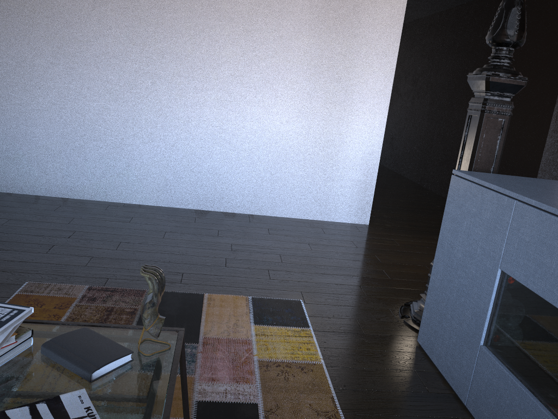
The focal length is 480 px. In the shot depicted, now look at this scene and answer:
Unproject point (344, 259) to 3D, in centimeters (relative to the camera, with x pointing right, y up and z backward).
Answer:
(46, -33, -336)

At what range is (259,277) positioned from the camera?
9.37 feet

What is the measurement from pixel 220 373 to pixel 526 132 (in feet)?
13.4

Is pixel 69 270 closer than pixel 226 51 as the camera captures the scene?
Yes

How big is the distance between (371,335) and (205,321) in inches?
31.3

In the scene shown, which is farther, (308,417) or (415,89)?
(415,89)

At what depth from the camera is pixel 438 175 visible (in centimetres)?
642

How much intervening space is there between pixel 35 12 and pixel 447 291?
3.55 meters

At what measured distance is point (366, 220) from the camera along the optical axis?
172 inches

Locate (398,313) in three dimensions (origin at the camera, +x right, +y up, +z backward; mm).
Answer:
(642, -542, -2604)

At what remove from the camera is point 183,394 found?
1414mm

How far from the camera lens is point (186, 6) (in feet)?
12.4

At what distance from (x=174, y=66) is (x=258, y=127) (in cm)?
83

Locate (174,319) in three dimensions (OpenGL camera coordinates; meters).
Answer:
(-0.48, -0.49, -2.22)

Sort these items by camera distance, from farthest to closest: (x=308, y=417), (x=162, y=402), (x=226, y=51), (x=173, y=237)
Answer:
(x=226, y=51) → (x=173, y=237) → (x=308, y=417) → (x=162, y=402)

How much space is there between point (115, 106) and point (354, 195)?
7.06 feet

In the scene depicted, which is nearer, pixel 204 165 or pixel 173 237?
pixel 173 237

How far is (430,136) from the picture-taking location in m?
6.80

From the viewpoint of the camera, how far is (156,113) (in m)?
3.95

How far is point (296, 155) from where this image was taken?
4.16 meters

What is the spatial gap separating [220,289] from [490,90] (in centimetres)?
166

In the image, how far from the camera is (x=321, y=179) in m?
4.24

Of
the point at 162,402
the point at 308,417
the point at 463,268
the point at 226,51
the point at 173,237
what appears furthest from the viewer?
the point at 226,51
